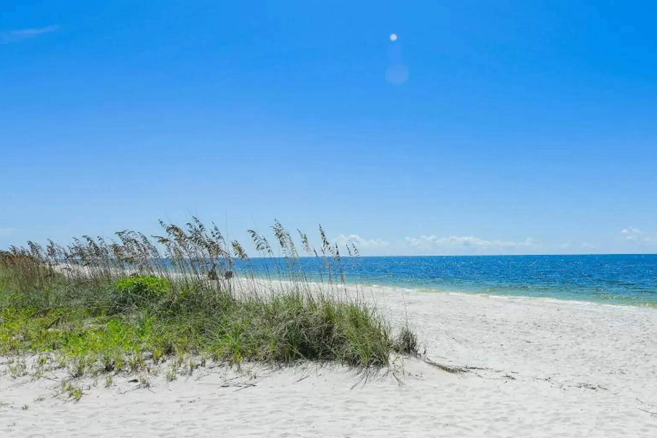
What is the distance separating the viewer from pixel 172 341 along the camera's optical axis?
958 centimetres

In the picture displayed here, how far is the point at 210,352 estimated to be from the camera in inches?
355

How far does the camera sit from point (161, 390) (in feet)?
24.4

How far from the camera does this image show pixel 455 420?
233 inches

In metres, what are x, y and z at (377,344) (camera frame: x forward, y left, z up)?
(8.38, -0.88, -2.17)

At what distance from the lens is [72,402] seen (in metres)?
7.04

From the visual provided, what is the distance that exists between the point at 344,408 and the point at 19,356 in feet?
19.6

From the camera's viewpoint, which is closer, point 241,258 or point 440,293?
point 241,258

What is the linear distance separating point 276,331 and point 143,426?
10.6 feet

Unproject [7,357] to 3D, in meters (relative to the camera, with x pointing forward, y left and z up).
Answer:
(9.26, 5.21, -2.40)

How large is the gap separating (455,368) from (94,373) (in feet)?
18.7

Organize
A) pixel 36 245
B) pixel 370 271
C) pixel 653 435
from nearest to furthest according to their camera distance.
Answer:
pixel 653 435 < pixel 36 245 < pixel 370 271

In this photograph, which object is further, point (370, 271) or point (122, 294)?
point (370, 271)

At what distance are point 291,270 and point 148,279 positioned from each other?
4.68 meters

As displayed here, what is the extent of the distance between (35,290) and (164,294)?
183 inches

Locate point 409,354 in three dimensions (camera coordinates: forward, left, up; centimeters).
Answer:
(899, -152, -253)

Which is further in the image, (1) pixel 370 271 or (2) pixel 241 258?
(1) pixel 370 271

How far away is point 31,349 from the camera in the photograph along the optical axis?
957 cm

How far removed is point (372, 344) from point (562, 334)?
7.43 m

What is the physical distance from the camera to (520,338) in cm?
1259

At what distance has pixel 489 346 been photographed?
11.4m

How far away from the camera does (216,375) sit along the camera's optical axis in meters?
8.09

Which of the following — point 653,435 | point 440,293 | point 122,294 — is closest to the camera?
point 653,435
